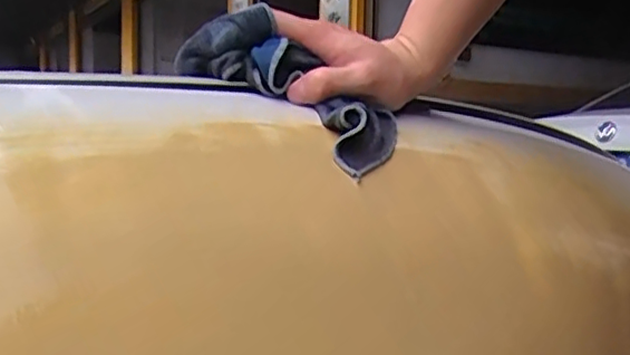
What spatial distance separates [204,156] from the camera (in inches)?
14.27

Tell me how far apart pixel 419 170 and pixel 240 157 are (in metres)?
0.125

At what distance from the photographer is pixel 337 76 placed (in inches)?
17.66

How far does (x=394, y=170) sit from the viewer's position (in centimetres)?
41.3

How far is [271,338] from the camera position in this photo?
32.5 cm

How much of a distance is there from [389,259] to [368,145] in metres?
0.084

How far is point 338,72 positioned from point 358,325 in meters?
0.184

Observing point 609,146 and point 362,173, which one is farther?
point 609,146

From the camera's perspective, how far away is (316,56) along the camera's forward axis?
47.1 centimetres

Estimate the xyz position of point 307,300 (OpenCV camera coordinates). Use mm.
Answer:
(-4, 65, 341)

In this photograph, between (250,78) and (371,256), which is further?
(250,78)

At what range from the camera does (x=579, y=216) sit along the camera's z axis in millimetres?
500

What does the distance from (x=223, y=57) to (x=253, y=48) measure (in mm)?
22

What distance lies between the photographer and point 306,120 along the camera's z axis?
43.9 cm

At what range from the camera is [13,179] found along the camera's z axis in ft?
0.996

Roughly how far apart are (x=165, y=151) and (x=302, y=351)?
130 millimetres

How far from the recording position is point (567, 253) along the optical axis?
1.523ft

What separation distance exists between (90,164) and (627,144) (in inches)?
95.27

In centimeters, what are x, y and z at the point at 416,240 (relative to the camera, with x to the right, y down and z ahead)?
(6.1, 3.8, 38.9)

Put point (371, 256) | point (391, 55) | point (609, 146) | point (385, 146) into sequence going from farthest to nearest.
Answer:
point (609, 146) → point (391, 55) → point (385, 146) → point (371, 256)

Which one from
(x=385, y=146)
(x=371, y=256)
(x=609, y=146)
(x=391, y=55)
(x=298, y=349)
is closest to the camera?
(x=298, y=349)

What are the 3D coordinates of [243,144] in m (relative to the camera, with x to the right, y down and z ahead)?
(-0.043, -0.020, 0.385)

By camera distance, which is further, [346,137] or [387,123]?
[387,123]
